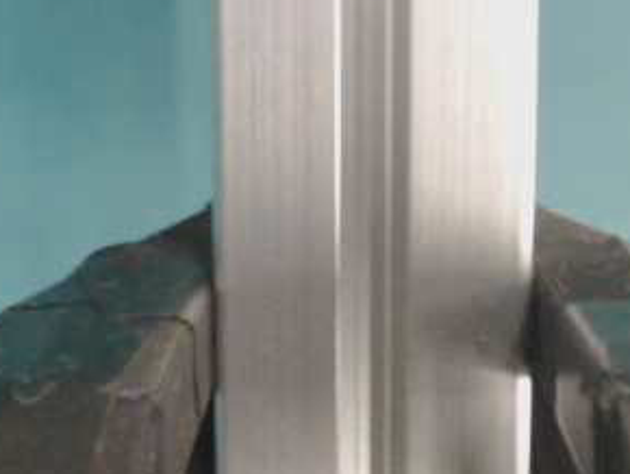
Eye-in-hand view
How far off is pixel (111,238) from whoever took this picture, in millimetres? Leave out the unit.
355

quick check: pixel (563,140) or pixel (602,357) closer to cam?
pixel (602,357)

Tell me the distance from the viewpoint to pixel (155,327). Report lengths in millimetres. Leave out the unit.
121

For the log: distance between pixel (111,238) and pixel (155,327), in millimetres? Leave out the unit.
236

